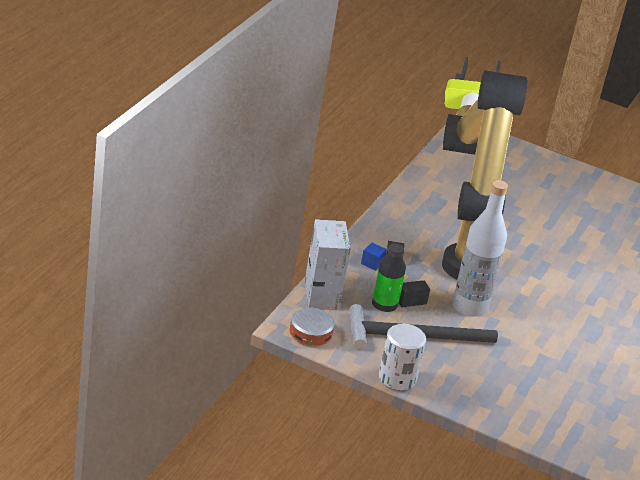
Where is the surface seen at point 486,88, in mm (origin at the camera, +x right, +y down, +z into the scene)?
(333, -303, 3191)

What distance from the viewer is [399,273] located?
125.07 inches

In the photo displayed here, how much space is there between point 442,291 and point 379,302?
0.163 meters

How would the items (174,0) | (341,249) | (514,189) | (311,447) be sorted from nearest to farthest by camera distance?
(341,249)
(514,189)
(311,447)
(174,0)

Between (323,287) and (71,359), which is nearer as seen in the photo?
(323,287)

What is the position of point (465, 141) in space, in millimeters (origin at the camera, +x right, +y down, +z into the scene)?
(313, -212, 3432)

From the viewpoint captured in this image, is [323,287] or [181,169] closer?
[323,287]

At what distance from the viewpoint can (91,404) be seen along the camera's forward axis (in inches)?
135.56

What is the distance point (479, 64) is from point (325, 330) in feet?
9.754

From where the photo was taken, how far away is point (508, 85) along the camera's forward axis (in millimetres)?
3193

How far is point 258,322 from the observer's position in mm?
4276

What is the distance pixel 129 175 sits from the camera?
3.186 meters

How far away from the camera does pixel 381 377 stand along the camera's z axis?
3.041 m

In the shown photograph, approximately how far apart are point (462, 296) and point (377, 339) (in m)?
0.212

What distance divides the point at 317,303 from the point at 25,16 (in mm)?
2879

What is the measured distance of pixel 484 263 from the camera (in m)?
3.178

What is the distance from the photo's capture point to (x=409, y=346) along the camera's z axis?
9.757 feet
